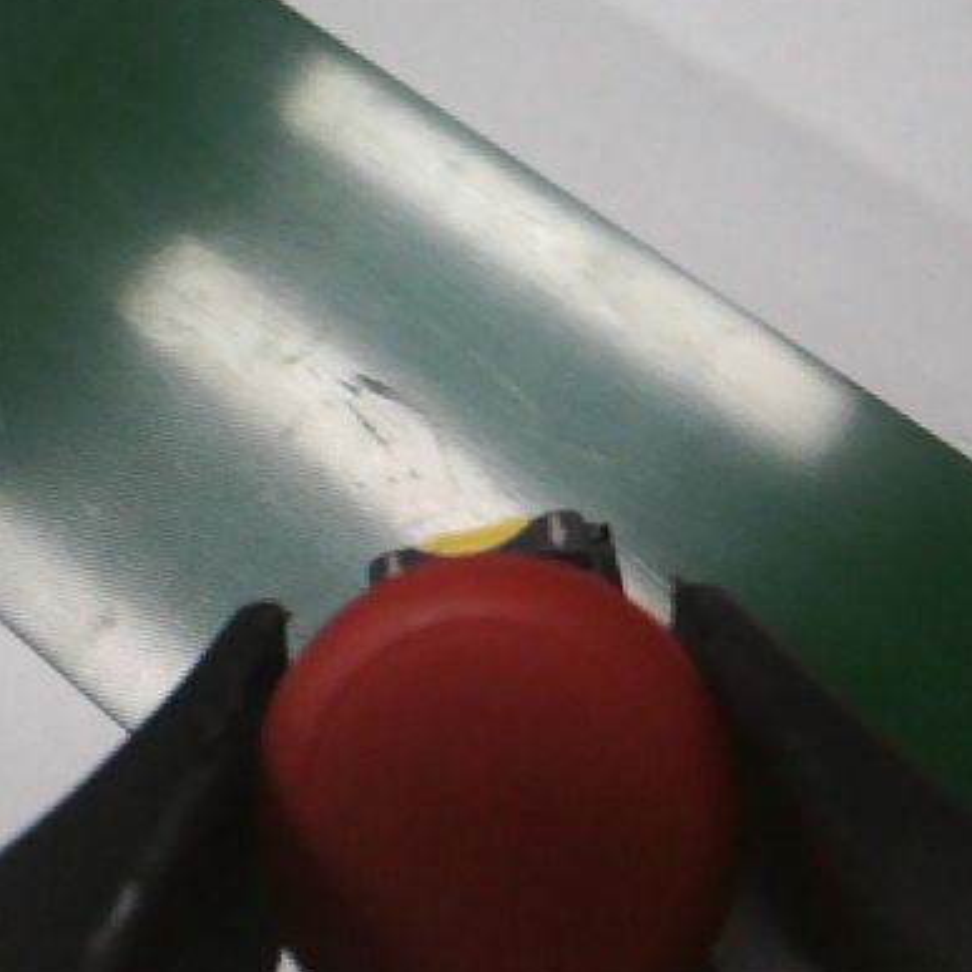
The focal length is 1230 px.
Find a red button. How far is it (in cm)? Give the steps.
Location: (498, 774)
Edges: (264, 771), (732, 771)
Size in pixels = 732 - 264 = 468 px
Physical size: about 3.3 cm
Distance = focal length * physical size / size in pixels = 1230 * 3.3 / 468 = 8.7 cm
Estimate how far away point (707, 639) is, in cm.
10.0
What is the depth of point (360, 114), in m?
0.283
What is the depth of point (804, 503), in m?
0.252
